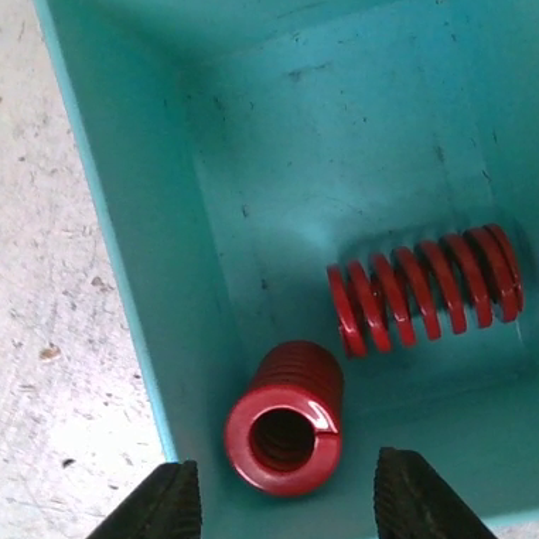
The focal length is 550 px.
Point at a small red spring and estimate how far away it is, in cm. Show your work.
Location: (457, 272)
Edges: (336, 312), (518, 268)
Size in pixels = √((518 − 336)² + (312 − 268)²) = 187 px
Actual size ≈ 5.1 cm
Depth = focal length × actual size / size in pixels = 550 × 5.1 / 187 = 15.0 cm
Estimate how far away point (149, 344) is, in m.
0.121
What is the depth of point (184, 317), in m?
0.143
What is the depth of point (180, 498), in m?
0.079
